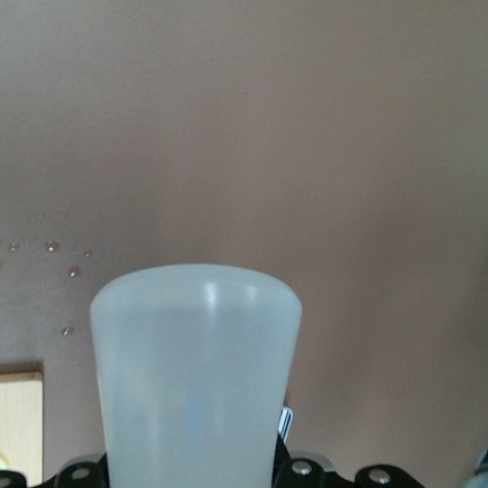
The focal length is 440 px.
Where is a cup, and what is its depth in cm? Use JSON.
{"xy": [193, 339], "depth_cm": 11.4}
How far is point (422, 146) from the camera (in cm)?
47.5
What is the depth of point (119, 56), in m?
0.33
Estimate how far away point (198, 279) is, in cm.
12.1
